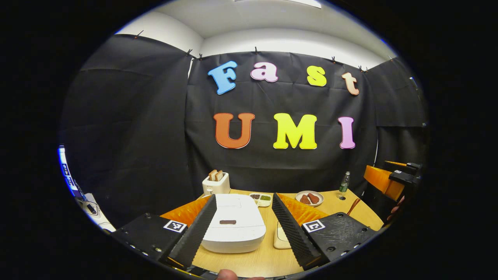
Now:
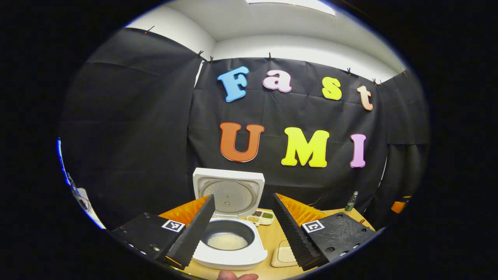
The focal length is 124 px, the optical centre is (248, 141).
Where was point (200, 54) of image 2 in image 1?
[189, 52]
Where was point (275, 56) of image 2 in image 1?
[261, 49]
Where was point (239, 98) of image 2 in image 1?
[230, 90]
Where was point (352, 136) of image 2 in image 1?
[340, 119]
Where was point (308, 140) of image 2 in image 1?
[296, 124]
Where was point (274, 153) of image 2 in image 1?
[266, 137]
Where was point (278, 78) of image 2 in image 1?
[265, 69]
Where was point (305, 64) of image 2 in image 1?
[290, 55]
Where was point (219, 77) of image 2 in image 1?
[209, 73]
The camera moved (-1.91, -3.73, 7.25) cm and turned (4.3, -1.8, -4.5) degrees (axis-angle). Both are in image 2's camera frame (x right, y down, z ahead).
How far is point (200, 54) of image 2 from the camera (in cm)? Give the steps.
In image 1: (189, 52)
Lens distortion: too large to triangulate
Depth by eye: about 79.7 cm
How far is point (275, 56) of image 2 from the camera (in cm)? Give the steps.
In image 1: (261, 49)
Lens distortion: too large to triangulate
Depth by eye: about 83.2 cm
